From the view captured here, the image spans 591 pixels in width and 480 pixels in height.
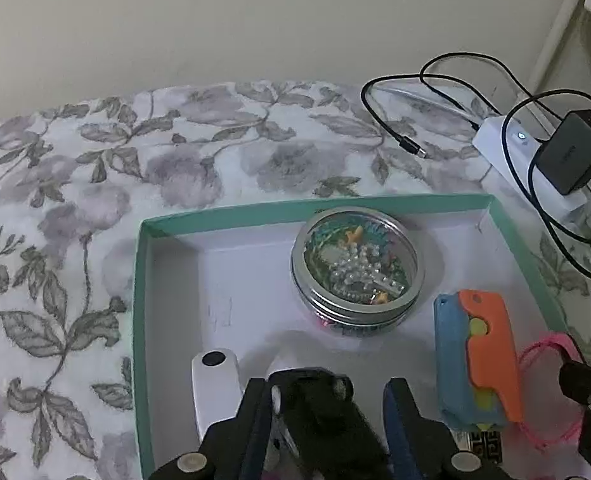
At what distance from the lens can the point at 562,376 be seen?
153 millimetres

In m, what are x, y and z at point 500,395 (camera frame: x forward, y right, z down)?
(0.149, 0.093, 0.069)

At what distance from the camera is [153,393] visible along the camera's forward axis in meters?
0.17

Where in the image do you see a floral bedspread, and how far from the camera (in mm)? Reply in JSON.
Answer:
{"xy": [28, 208], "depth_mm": 248}

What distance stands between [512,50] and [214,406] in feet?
1.67

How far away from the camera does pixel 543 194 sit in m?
0.28

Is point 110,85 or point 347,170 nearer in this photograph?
point 347,170

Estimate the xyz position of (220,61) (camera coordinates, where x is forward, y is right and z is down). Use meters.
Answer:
(0.379, -0.081, -0.191)

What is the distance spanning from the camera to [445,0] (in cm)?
35.2

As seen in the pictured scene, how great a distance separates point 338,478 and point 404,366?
0.316ft

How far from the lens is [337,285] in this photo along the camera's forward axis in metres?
0.19

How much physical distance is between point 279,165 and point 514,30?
1.180 ft

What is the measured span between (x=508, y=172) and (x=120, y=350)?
0.33 m

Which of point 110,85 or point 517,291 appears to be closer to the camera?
point 517,291

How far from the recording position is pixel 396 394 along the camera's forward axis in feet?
0.31

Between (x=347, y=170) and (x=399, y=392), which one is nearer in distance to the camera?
(x=399, y=392)

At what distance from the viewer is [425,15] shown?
0.37 meters

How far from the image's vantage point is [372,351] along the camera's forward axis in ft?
0.65
